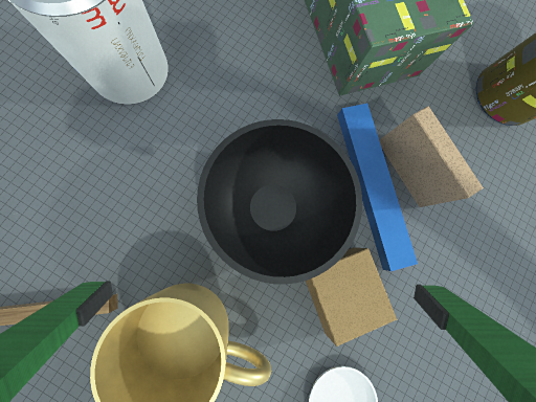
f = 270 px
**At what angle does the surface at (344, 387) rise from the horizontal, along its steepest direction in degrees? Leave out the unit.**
0

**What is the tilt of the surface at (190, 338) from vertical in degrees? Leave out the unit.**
90

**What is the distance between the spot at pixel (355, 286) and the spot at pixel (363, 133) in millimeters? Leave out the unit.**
144

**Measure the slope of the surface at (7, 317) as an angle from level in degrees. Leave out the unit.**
0

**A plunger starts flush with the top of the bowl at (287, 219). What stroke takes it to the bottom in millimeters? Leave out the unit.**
56

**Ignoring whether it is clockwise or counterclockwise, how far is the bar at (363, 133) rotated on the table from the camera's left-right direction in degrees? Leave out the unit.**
76

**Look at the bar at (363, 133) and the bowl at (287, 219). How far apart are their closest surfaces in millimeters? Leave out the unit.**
37

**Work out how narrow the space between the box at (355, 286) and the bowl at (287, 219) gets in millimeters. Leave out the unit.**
5

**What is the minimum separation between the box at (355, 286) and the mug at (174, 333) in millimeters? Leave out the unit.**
54

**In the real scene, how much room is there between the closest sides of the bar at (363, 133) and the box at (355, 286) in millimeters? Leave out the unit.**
19

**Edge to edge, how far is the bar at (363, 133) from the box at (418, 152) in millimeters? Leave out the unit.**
6

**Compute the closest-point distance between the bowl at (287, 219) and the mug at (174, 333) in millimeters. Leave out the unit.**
31

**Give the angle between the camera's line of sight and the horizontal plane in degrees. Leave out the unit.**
80

